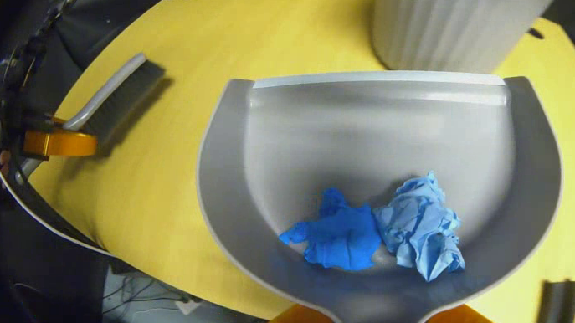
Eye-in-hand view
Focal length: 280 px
What's the range from the camera to the point at column 178, row 117? Report lengths in cm.
About 35.6 cm from the camera.
distance from camera to the blue trash located at column 347, row 237? Report lengths in cm.
I'd say 13.9 cm.
From the point at column 406, row 274, how far is the blue trash located at column 347, row 237? Report lengths in cm.
Roughly 4.0 cm in a straight line.
